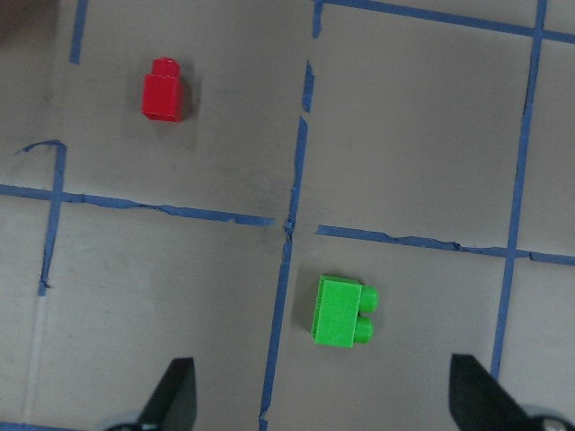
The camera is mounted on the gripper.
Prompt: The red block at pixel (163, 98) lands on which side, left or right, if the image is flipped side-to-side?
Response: right

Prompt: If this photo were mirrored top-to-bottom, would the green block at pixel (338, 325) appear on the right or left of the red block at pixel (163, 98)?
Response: right

